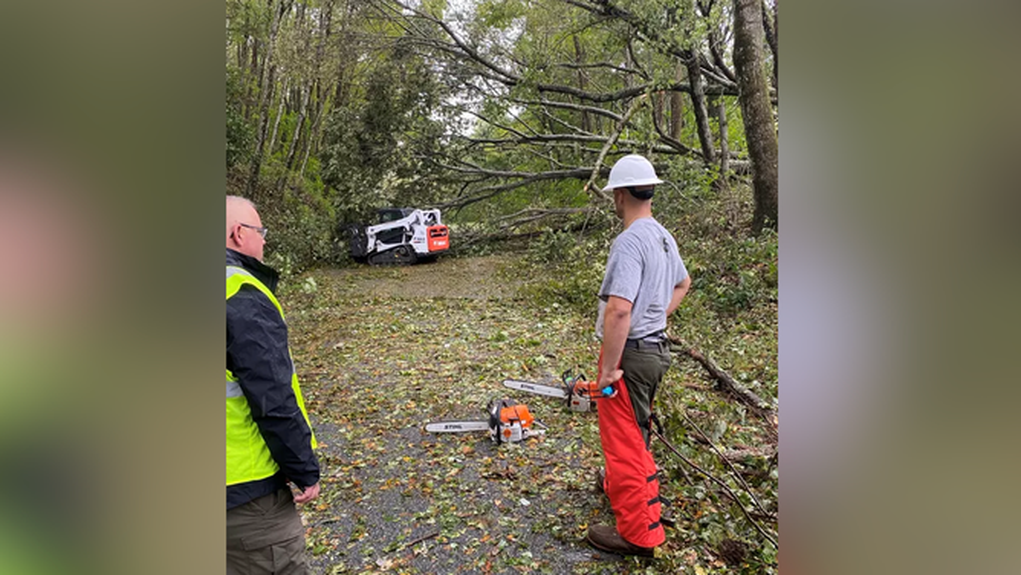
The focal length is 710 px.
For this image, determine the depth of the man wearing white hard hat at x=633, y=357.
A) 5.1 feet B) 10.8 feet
B

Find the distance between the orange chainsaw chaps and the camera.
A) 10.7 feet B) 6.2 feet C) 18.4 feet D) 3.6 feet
A

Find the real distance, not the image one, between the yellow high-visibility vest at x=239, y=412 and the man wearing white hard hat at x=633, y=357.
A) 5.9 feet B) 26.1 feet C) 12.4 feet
A

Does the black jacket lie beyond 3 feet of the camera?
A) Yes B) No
A

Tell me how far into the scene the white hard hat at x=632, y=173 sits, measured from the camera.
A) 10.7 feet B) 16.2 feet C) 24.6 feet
A

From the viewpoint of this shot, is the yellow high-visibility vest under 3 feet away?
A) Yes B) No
B

